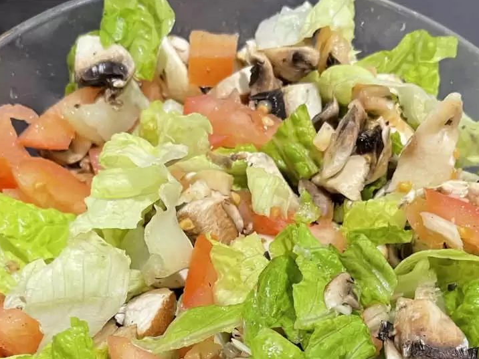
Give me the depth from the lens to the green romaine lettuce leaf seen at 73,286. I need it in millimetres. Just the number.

280

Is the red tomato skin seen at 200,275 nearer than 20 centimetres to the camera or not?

nope

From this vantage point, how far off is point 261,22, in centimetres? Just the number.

38.8

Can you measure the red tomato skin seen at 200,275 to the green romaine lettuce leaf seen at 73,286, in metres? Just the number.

0.039

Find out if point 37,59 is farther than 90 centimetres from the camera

nope

